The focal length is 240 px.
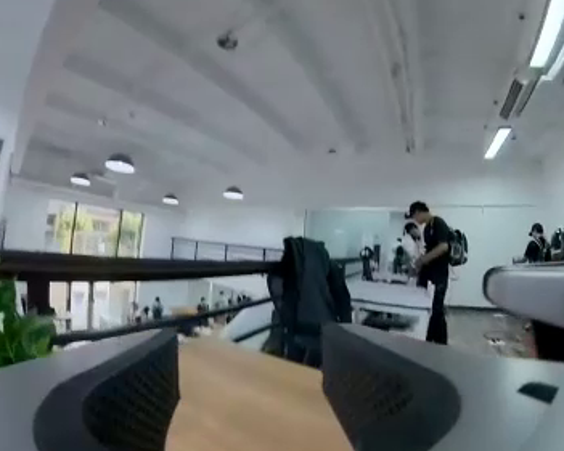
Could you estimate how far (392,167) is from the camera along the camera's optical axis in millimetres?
5408

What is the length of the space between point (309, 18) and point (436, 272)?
10.003ft

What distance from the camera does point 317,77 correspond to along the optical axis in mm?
3246

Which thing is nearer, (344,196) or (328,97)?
(328,97)

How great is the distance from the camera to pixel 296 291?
53.38 inches

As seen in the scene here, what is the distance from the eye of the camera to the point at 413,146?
184.42 inches

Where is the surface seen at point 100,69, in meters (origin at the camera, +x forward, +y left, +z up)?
(2.823, 2.878, 2.540)

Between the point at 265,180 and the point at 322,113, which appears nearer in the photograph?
the point at 322,113

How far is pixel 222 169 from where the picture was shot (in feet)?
23.875

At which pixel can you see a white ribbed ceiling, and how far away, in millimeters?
[269,0], 1984 millimeters

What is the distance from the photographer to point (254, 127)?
5066 millimetres

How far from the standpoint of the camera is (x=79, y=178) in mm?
4715

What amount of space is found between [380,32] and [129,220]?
7084mm

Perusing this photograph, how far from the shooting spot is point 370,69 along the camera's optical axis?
3.023m

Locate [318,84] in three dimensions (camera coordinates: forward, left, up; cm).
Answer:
(337.4, -60.6, 214.3)

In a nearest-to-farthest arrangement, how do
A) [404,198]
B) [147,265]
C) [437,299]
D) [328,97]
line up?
[147,265], [437,299], [328,97], [404,198]

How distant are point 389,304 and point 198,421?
1.581 m

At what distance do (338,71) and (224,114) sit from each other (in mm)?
2435
